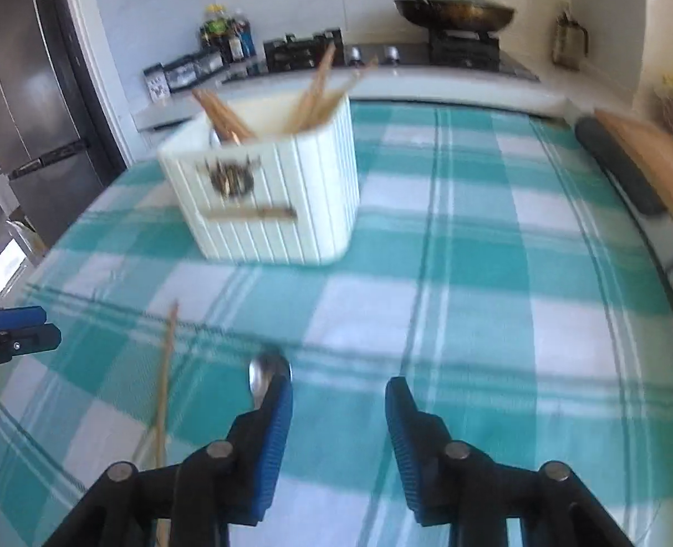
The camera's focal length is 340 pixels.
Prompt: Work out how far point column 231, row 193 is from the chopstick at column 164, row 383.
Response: 16 cm

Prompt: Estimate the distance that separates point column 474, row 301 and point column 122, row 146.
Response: 91 cm

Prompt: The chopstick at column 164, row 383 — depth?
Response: 24 cm

